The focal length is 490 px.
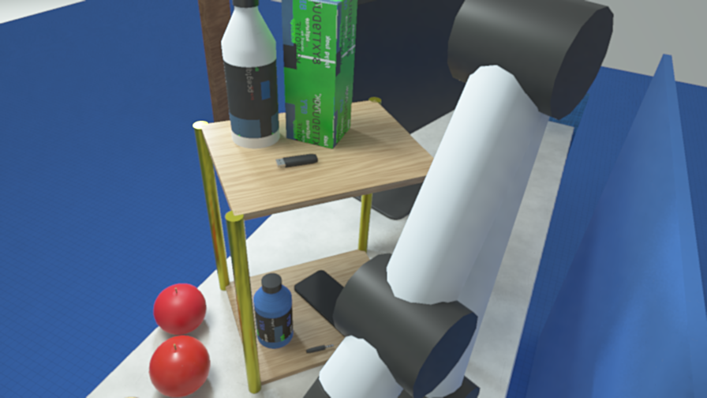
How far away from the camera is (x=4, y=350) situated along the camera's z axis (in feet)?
5.866

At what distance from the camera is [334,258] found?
0.935 metres

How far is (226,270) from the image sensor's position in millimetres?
846

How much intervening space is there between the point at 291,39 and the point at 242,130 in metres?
0.130

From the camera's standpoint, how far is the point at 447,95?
112.9 cm

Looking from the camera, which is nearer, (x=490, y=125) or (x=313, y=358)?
(x=490, y=125)

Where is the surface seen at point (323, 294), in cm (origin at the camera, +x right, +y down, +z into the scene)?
(-5.2, 16.5, 84.9)

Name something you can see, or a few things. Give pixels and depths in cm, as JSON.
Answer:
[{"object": "plug", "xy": [297, 160], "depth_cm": 60.7}, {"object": "bottle", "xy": [251, 77], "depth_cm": 58.2}]

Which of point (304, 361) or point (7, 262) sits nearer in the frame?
point (304, 361)

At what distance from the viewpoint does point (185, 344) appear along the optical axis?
0.687 metres

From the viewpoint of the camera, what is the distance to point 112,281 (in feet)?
6.817

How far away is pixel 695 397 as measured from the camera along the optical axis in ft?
1.547

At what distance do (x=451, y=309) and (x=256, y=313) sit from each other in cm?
46.2

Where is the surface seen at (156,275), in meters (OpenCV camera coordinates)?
(-0.846, 0.327, 2.119)

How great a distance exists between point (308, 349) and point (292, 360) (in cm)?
3.0

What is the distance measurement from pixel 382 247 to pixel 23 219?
2.146 metres

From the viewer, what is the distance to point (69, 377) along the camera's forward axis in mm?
1716
